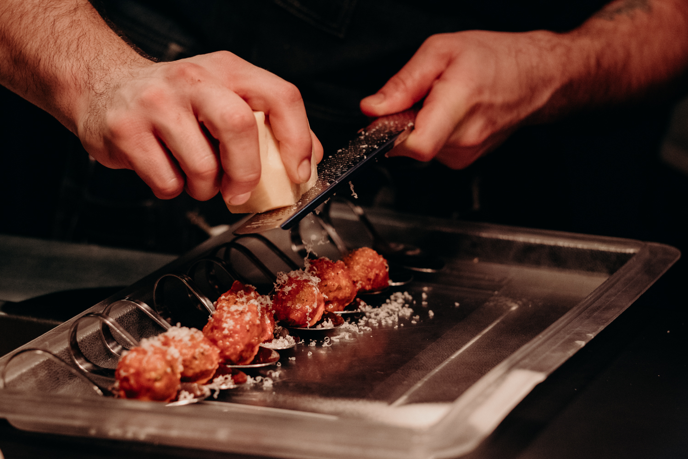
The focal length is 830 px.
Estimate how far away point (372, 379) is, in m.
0.48
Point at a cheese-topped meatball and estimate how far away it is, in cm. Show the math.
Pixel: (236, 327)
Edge pixels: (234, 291), (236, 364)
Apparent span = √((236 − 234)² + (364 − 291)²) = 73 px
Physical span ≈ 4.2 cm
Distance = focal length × physical span / apparent span = 830 × 4.2 / 73 = 47.8 cm
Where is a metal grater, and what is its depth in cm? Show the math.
Pixel: (337, 170)
Edge pixels: (236, 234), (415, 110)
Apparent span = √((415 − 236)² + (234 − 110)²) = 218 px
Physical span ≈ 13.7 cm
Distance = focal length × physical span / apparent span = 830 × 13.7 / 218 = 52.2 cm
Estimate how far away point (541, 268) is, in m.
0.65
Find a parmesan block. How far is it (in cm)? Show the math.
Pixel: (273, 176)
Edge pixels: (263, 113), (272, 209)
Apparent span = √((272 − 263)² + (209 − 113)²) = 96 px
Physical span ≈ 5.6 cm
Distance = focal length × physical span / apparent span = 830 × 5.6 / 96 = 48.4 cm
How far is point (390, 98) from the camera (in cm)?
61.1
